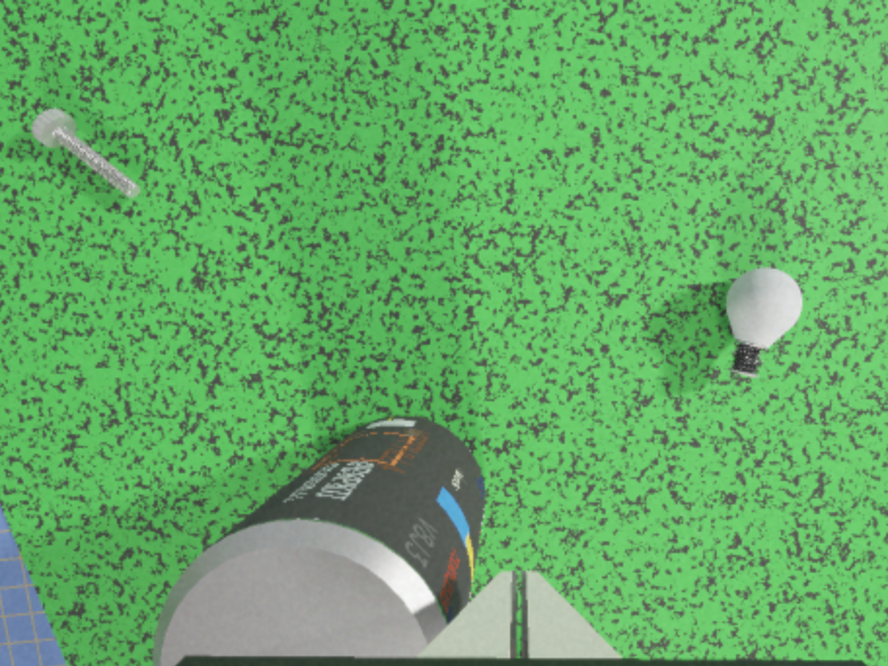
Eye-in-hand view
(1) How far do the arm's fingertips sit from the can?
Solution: Approx. 41mm
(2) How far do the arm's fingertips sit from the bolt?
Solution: Approx. 235mm
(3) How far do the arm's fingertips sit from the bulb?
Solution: Approx. 133mm
